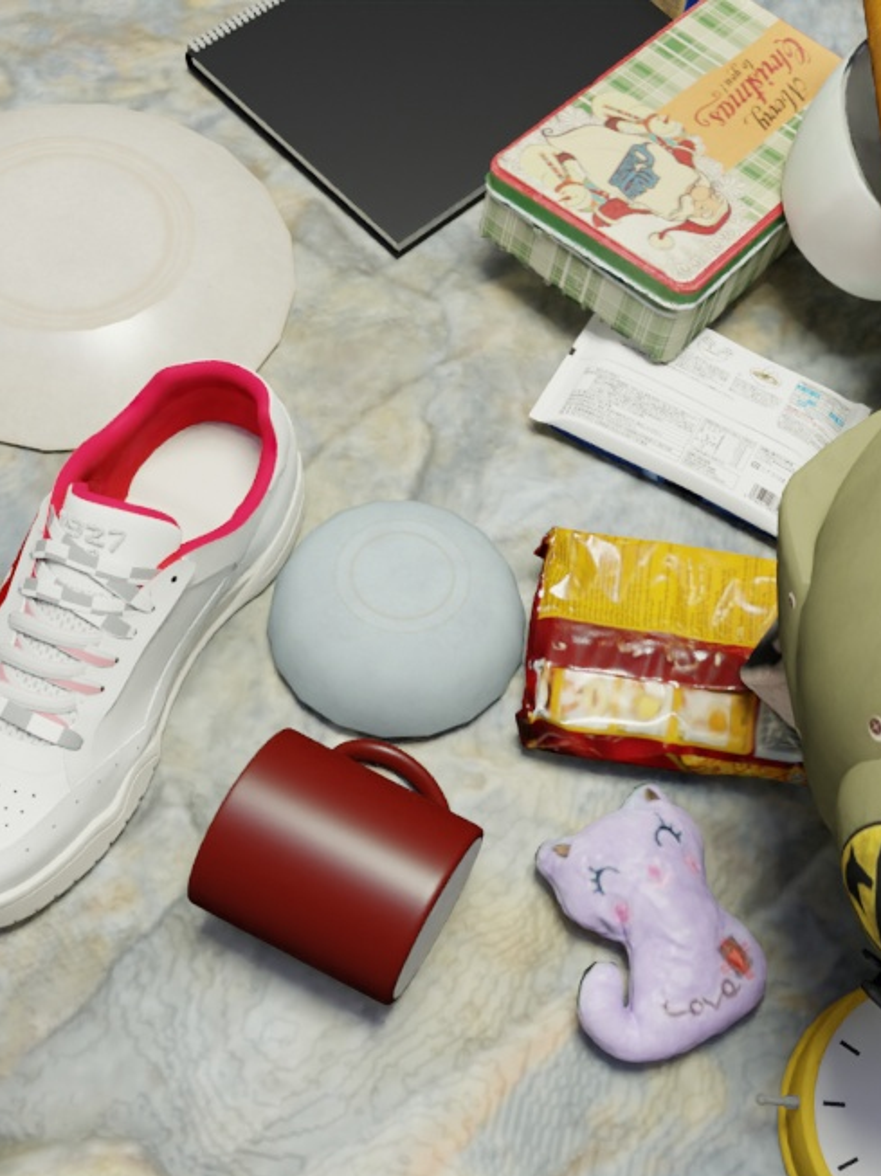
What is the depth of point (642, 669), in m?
0.67
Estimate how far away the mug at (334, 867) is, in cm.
62.2
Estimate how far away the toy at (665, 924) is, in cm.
63.9
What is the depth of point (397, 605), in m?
0.65
